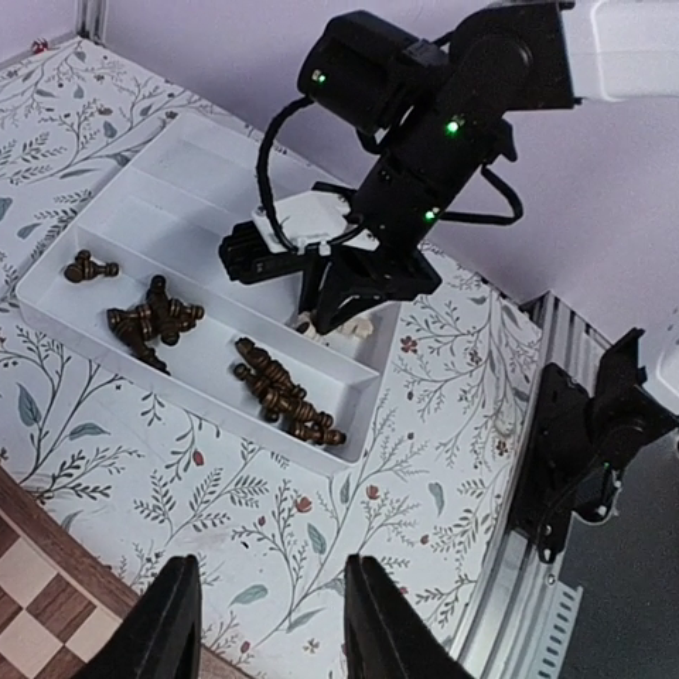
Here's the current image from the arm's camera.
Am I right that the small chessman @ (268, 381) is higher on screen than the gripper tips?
Yes
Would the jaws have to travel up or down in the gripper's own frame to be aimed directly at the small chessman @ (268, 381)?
Down
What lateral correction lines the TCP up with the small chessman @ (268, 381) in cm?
0.4 cm to the left
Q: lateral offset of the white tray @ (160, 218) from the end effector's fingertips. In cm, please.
9.9 cm to the left
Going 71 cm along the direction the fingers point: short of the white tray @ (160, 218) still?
No
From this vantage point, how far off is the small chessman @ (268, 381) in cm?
34.4 cm
